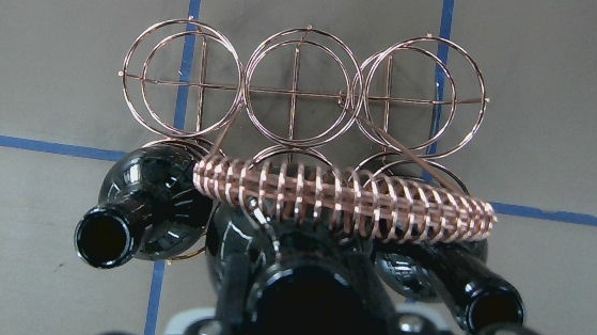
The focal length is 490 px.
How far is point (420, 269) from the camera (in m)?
0.284
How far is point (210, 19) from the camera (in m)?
0.470
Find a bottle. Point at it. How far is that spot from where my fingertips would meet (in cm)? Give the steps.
Where the fingertips would meet: at (297, 284), depth ≈ 16.0 cm
Bottle: at (152, 214), depth ≈ 24.1 cm
Ahead = object depth − fingertip depth = 24.1 − 16.0 = 8.1 cm
Right of the fingertips ≈ -6.5 cm
Down from the fingertips ≈ -0.4 cm
Distance = √(ahead² + right² + down²) = √(8.1² + (-6.5)² + (-0.4)²) = 10.4 cm
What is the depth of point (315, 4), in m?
0.468
